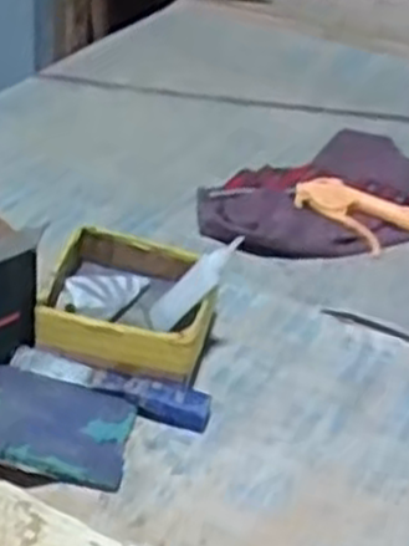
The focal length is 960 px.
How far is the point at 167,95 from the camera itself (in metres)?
1.274

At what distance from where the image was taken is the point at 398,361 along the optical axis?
2.834 feet

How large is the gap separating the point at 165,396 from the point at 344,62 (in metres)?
0.794

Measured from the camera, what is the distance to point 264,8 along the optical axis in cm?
155.4

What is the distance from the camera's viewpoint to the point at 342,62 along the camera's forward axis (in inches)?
55.88

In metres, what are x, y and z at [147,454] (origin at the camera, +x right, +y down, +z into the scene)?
(-0.044, 0.140, 0.736)

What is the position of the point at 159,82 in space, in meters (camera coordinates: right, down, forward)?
(-0.060, -0.242, 1.294)

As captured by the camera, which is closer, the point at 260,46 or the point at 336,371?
the point at 336,371

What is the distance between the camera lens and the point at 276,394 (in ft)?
2.678

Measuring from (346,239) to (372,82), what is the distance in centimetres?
41.1

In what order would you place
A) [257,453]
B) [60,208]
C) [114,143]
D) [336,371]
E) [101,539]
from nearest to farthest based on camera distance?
[101,539]
[257,453]
[336,371]
[60,208]
[114,143]

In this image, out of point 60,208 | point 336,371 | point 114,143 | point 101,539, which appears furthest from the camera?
point 114,143

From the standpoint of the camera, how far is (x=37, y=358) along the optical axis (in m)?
0.779

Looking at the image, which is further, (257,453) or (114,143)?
(114,143)

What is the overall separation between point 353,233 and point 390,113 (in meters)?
0.310

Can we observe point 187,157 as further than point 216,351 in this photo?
Yes

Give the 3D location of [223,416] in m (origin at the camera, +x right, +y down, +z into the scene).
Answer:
(0.016, 0.116, 0.779)

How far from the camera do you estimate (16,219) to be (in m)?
1.011

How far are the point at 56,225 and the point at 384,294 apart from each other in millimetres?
338

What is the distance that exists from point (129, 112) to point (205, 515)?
680 mm

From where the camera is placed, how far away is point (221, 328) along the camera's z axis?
34.63 inches

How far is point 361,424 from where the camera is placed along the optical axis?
31.42 inches

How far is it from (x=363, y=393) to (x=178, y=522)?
0.747 ft
